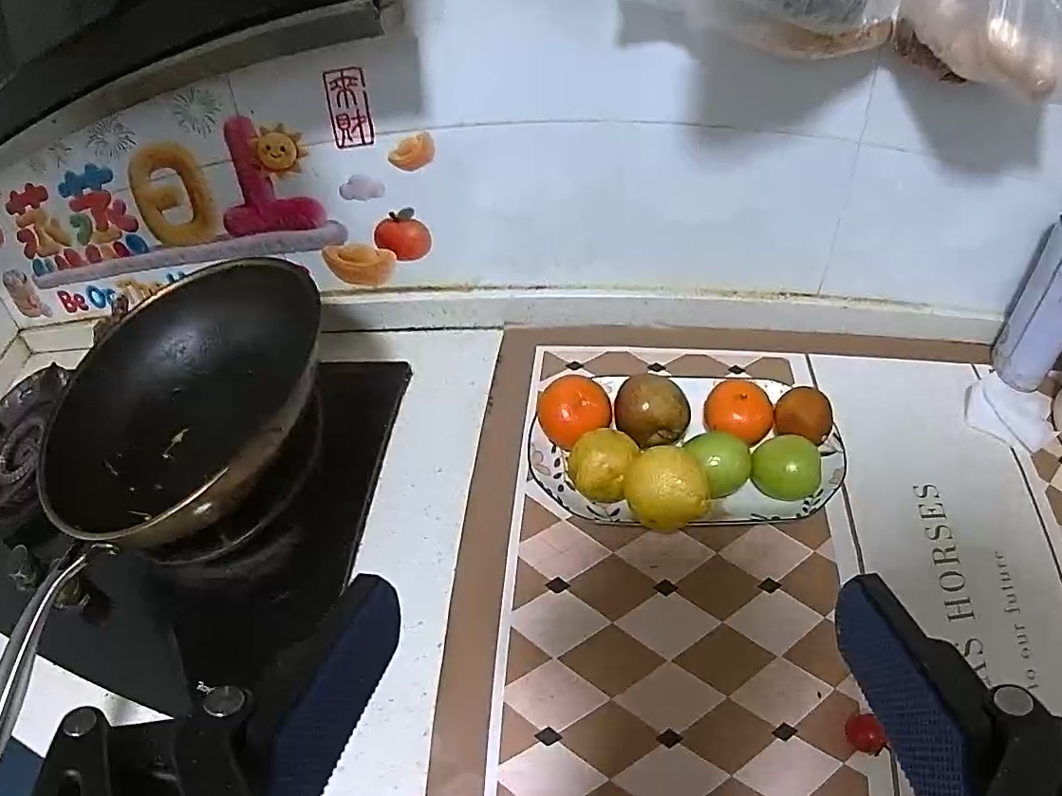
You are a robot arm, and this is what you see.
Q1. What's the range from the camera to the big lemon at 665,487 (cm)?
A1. I'd estimate 40.6 centimetres.

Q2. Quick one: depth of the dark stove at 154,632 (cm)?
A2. Looks like 37.0 centimetres.

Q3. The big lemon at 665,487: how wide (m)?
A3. Somewhere near 0.058 metres.

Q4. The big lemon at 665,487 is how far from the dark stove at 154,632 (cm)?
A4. roughly 46.9 centimetres

